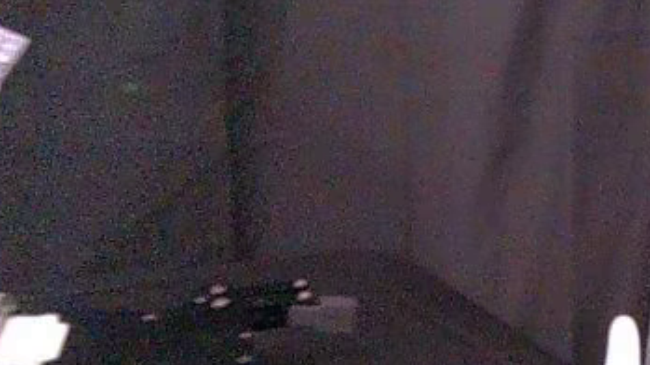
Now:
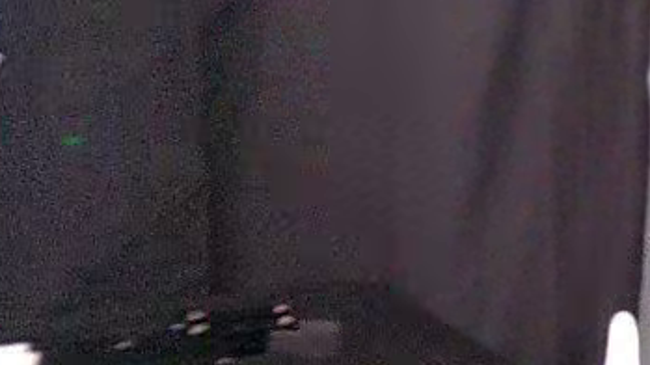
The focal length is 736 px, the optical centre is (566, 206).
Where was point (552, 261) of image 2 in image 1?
[568, 236]
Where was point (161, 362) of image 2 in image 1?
[182, 337]
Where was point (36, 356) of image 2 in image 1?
[65, 327]
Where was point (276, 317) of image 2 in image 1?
[296, 292]
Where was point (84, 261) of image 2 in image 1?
[110, 228]
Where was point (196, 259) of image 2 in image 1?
[218, 228]
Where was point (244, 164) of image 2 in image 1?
[265, 135]
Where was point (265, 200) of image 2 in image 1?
[285, 170]
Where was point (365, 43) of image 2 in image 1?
[386, 15]
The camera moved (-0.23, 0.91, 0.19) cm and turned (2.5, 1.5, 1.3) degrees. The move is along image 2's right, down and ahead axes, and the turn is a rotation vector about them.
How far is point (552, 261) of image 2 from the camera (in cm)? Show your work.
In image 1: (568, 236)
Lens distortion: small
Without the rotation = (568, 236) rotated by (-2.5, -1.5, -1.3) degrees = (550, 268)
Shift in y = 268 - 261 = 7 px, too small to triangulate
Depth by eye ~ 91.1 cm
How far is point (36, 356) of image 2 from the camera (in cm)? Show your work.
In image 1: (65, 327)
Lens distortion: too large to triangulate
Depth by eye ~ 31.5 cm
